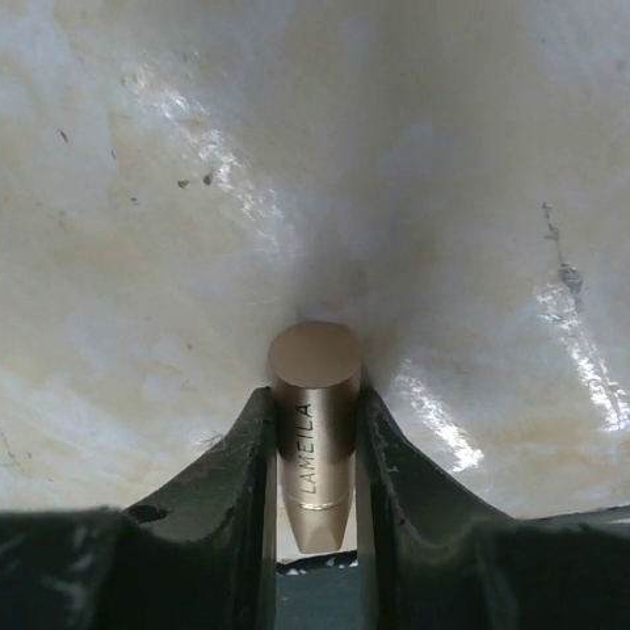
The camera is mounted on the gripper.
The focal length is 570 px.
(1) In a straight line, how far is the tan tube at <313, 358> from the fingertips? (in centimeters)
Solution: 2.4 centimetres
